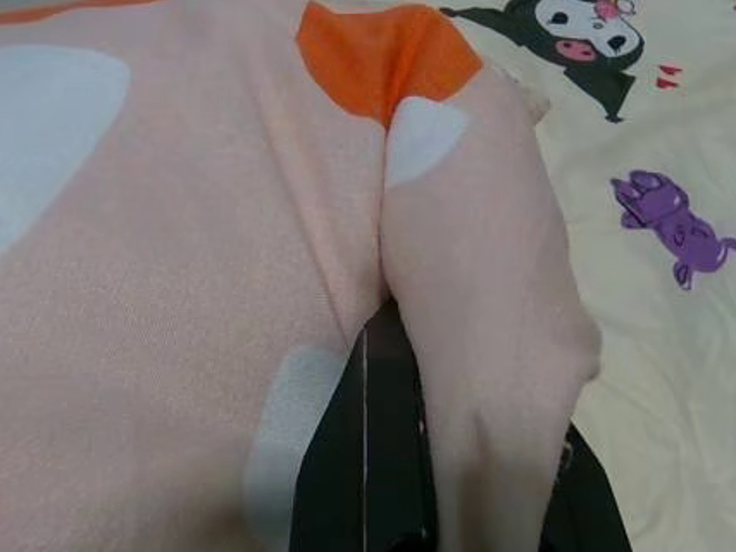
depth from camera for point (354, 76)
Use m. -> 0.128
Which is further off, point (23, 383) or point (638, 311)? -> point (638, 311)
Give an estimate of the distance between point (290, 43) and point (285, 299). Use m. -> 0.059
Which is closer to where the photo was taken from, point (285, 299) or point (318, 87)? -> point (285, 299)
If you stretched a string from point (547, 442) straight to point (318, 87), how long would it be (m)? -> 0.080
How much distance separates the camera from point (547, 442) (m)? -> 0.071
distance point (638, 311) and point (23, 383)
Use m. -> 0.458
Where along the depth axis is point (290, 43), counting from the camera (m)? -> 0.133
